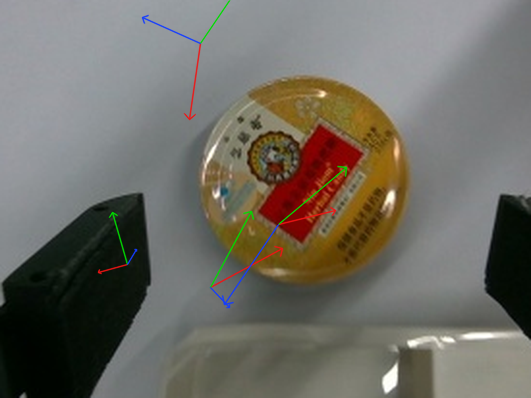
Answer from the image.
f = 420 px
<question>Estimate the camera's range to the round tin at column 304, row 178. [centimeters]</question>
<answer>14.0</answer>
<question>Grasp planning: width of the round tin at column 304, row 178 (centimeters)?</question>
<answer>7.0</answer>
